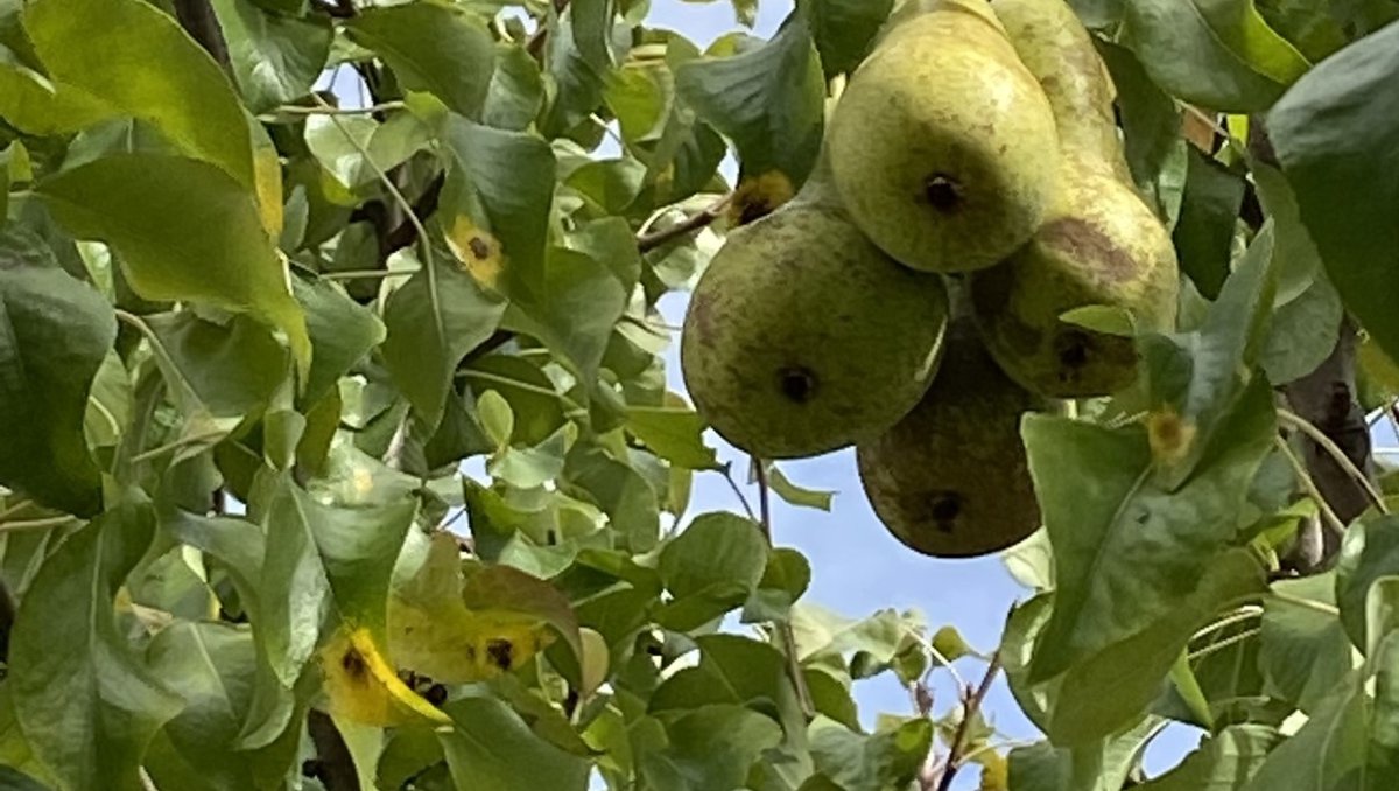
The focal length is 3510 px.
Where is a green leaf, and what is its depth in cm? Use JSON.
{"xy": [1131, 524], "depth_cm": 79.0}
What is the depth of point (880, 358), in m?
0.953
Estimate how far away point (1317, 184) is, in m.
0.650
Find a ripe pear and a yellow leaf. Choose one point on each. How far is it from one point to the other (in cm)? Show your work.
Ripe pear: pixel (809, 331), depth ≈ 95.4 cm
Yellow leaf: pixel (368, 684), depth ≈ 90.3 cm
Difference across the image ≈ 14.7 cm
Depth difference = 95.4 - 90.3 = 5.1 cm
Total distance = sqrt(difference across the image^2 + depth difference^2) = sqrt(14.7^2 + 5.1^2) = 15.6 cm
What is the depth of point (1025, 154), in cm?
94.2
